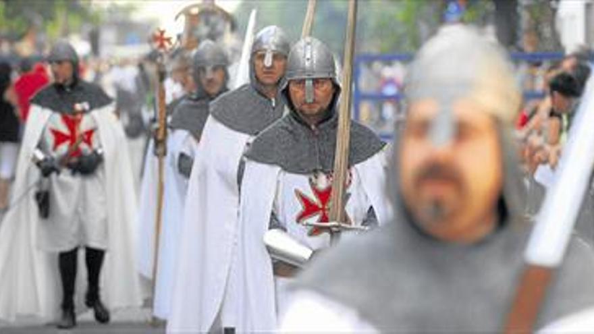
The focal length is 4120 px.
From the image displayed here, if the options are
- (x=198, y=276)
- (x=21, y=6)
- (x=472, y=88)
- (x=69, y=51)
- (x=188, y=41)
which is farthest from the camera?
(x=21, y=6)

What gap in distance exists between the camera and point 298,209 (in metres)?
15.5

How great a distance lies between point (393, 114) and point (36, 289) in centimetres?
1371

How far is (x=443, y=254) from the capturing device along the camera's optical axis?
22.0ft

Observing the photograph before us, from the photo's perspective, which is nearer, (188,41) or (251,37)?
(251,37)

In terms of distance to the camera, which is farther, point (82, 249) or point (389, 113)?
point (389, 113)

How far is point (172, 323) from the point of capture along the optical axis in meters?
20.1

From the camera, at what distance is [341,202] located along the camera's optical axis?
1430 cm

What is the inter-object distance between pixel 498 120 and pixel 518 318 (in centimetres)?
32

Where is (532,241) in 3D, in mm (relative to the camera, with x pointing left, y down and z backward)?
(-377, 119, -6582)

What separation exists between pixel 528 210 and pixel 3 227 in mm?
16889

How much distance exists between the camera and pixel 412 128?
21.8ft

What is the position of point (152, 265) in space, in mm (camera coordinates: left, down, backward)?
(948, 645, -26984)

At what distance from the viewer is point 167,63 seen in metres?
28.1

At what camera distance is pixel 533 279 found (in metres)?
6.59

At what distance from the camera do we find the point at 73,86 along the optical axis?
2400cm

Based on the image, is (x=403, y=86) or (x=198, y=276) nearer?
(x=403, y=86)

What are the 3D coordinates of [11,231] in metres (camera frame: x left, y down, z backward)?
(1.77, 0.40, -25.59)

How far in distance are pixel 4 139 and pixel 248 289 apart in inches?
992

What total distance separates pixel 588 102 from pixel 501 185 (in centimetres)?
116

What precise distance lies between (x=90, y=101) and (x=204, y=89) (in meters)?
0.67

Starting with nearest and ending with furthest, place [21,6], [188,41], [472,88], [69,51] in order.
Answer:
[472,88] → [69,51] → [188,41] → [21,6]

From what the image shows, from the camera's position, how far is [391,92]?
135 ft
